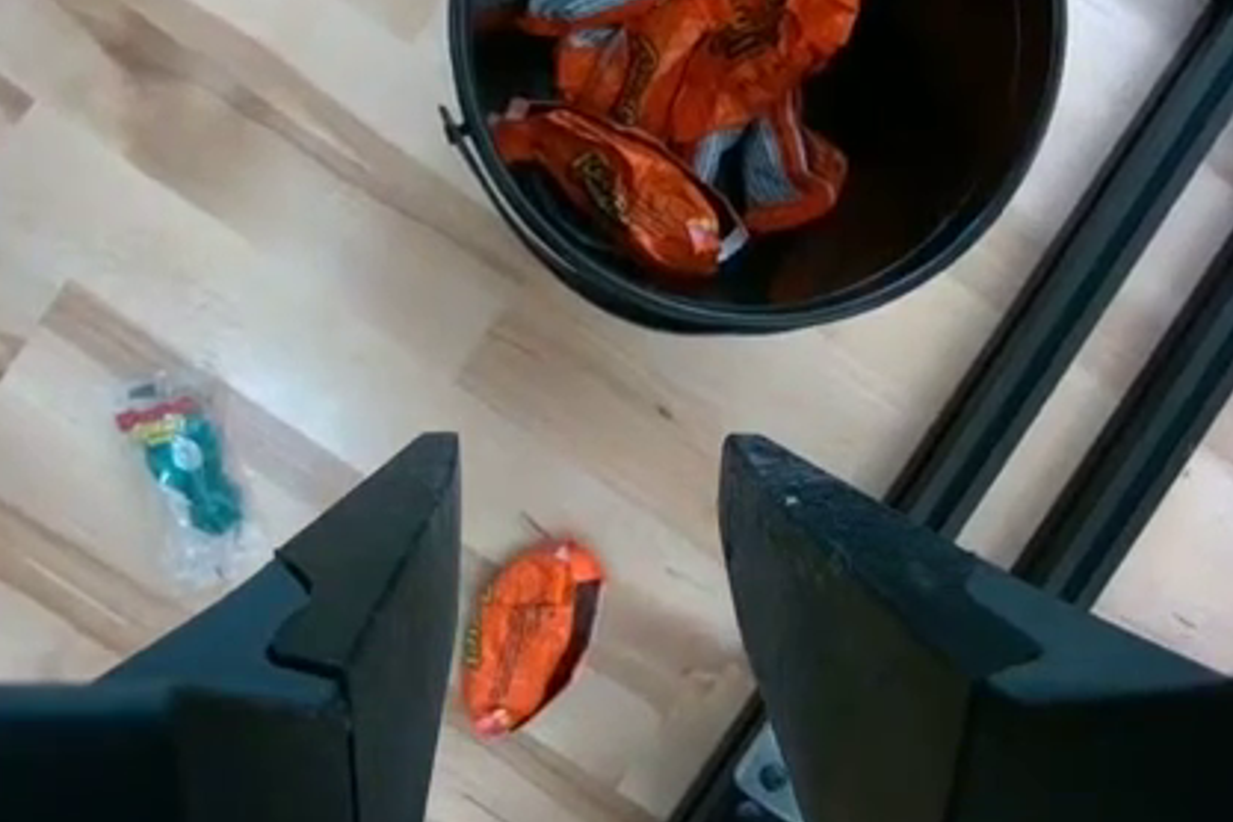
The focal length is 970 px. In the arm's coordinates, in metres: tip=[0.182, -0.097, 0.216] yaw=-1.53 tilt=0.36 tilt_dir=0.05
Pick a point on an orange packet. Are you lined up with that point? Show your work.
Orange packet: pixel (530, 634)
Spot straight below the gripper: (555, 379)
Error right in the picture ≈ -0.010 m
Error up in the picture ≈ -0.086 m
Picture right, in the arm's axes = (cos(yaw), sin(yaw)) = (cos(-1.53), sin(-1.53)) = (0.041, -0.999)
Picture up, in the arm's axes = (-sin(yaw), cos(yaw)) = (0.999, 0.041)
Move = error right · picture right + error up · picture up = -0.010 · (0.041, -0.999) + (-0.086) · (0.999, 0.041) = (-0.086, 0.006) m
New position = tip + move = (0.182, -0.097) + (-0.086, 0.006) = (0.096, -0.091) m
Length of the move = √((-0.086)² + 0.006²) = 0.086 m
Lined up (within 0.02 m)? 0.086 ≥ 0.02, so no
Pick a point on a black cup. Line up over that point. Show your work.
Black cup: pixel (752, 51)
Spot straight below the gripper: (555, 379)
Error right in the picture ≈ 0.056 m
Error up in the picture ≈ 0.099 m
Picture right, in the arm's axes = (cos(yaw), sin(yaw)) = (cos(-1.53), sin(-1.53)) = (0.041, -0.999)
Picture up, in the arm's axes = (-sin(yaw), cos(yaw)) = (0.999, 0.041)
Move = error right · picture right + error up · picture up = 0.056 · (0.041, -0.999) + 0.099 · (0.999, 0.041) = (0.101, -0.052) m
New position = tip + move = (0.182, -0.097) + (0.101, -0.052) = (0.283, -0.149) m
Length of the move = √(0.101² + (-0.052)²) = 0.114 m
Lined up already (within 0.02 m)? 0.114 ≥ 0.02, so no
